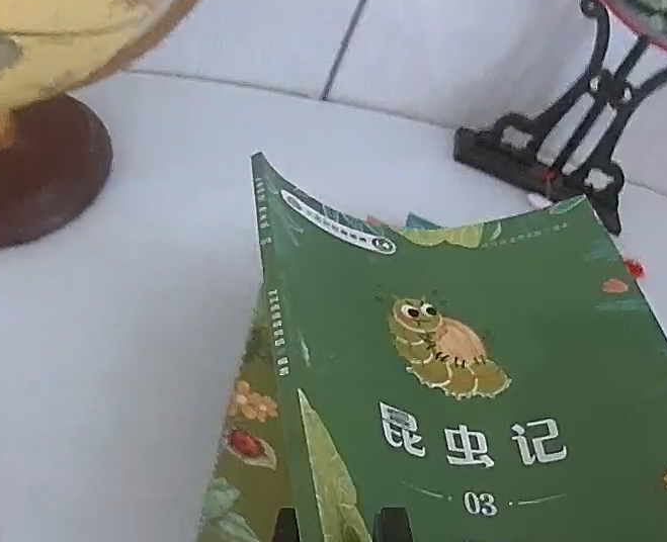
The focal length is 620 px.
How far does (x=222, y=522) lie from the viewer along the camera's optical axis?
0.236m

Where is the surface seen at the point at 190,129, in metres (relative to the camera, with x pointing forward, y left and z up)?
(0.407, 0.096, 0.097)

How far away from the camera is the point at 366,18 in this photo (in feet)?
1.390

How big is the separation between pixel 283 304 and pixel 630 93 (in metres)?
0.383

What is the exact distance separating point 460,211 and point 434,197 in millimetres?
21

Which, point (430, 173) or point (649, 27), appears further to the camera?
point (430, 173)

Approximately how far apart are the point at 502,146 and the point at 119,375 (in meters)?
0.339

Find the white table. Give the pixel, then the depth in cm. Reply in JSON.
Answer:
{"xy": [106, 340], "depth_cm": 29.4}

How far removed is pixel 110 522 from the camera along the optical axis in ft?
0.788

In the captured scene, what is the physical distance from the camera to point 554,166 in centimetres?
47.7

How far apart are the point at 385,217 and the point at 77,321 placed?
208 mm

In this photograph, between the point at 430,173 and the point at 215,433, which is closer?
the point at 215,433

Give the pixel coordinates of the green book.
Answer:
(490, 422)

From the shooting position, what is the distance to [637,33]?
14.99 inches

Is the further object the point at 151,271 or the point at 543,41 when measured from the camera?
the point at 543,41

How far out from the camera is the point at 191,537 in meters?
0.247

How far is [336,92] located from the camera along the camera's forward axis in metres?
0.474

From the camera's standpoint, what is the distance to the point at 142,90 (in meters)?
0.420

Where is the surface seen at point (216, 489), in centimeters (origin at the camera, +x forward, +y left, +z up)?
(24.5, 5.0, -9.0)
